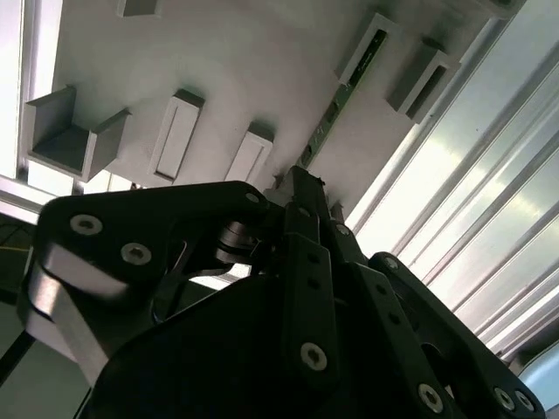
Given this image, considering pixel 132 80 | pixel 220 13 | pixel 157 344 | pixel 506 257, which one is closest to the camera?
pixel 157 344

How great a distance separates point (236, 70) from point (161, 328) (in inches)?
6.55

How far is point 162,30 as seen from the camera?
188 mm

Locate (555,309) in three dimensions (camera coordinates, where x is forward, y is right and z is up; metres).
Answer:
(0.295, 0.239, -0.088)

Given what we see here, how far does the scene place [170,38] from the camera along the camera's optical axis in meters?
0.190

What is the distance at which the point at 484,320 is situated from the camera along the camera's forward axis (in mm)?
306

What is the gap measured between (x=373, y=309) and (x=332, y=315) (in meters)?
0.013

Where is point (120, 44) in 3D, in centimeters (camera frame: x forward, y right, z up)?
(19.3, -8.9, 9.1)

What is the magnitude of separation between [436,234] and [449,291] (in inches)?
2.46

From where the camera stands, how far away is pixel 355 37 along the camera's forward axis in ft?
0.612

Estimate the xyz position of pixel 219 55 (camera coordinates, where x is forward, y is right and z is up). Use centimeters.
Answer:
(19.4, -3.3, 8.5)

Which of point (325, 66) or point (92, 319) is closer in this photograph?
point (92, 319)

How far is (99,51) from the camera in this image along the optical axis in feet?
0.642

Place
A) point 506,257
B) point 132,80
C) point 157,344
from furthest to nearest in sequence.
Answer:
point 506,257
point 132,80
point 157,344

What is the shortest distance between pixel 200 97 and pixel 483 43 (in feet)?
0.540

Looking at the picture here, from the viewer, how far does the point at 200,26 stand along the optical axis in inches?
7.35

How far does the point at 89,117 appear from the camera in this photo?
0.714ft

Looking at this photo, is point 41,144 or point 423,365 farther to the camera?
point 41,144

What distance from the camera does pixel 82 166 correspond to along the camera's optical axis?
0.199 metres

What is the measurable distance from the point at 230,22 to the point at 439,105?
0.133 m

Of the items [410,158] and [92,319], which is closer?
[92,319]

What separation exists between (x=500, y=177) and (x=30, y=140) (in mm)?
291

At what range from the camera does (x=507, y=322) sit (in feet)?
1.002
